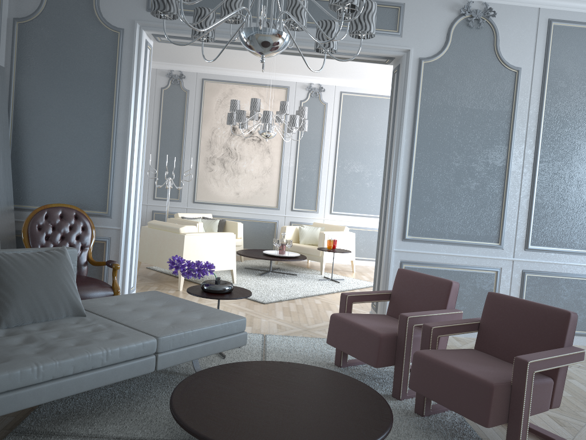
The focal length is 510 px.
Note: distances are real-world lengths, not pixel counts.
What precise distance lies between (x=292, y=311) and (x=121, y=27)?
270 cm

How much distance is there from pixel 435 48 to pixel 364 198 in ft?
12.6

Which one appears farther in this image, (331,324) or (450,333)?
(331,324)

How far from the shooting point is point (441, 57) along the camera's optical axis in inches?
157

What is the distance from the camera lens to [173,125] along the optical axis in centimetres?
749

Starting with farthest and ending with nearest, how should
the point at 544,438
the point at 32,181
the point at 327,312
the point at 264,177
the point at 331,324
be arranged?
the point at 264,177 → the point at 327,312 → the point at 32,181 → the point at 331,324 → the point at 544,438

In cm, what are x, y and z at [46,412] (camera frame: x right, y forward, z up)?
(-109, 224, -89)

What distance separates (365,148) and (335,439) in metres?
6.22

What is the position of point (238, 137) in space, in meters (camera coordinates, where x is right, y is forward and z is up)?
(-0.80, 7.55, 1.09)

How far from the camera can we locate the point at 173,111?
7.48 metres

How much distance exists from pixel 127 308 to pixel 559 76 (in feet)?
12.0

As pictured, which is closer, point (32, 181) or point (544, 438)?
point (544, 438)

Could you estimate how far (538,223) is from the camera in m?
4.09

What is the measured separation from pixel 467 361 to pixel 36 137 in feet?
11.1

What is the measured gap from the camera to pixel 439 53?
3.97m

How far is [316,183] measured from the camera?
7633mm

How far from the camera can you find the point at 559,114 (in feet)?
13.3

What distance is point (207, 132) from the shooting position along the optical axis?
24.7 feet

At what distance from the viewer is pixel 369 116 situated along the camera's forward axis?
762cm

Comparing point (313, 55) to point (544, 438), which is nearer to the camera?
point (544, 438)

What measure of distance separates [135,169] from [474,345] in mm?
2951

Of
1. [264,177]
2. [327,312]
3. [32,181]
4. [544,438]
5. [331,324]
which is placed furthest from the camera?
[264,177]

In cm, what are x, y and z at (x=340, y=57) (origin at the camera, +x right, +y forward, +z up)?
(39, 418, 126)
